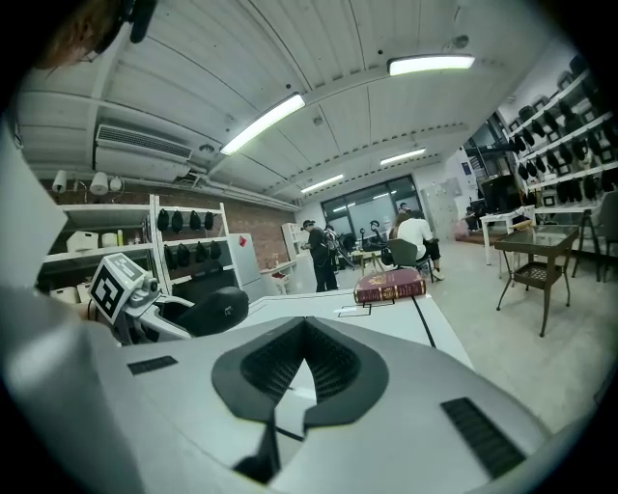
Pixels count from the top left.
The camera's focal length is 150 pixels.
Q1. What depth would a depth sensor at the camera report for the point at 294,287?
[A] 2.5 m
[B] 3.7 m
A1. B

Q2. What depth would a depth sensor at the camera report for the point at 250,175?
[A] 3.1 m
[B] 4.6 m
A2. A

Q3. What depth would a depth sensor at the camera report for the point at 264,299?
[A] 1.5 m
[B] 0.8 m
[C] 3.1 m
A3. B

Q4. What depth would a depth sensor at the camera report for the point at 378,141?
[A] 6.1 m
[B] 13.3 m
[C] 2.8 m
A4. C

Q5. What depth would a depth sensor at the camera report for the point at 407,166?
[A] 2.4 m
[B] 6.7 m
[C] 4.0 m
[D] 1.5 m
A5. C

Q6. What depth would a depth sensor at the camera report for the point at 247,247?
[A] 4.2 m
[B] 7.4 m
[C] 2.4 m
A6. C

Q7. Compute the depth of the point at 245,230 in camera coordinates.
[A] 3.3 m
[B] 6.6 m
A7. A

